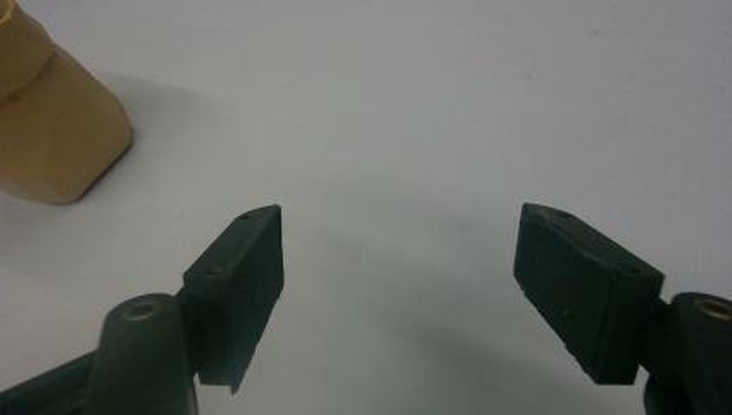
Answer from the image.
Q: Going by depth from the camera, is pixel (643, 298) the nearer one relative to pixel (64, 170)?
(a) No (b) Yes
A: b
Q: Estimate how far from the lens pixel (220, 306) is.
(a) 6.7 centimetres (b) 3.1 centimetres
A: a
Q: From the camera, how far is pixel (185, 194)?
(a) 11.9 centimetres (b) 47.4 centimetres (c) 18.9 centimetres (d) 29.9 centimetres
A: c
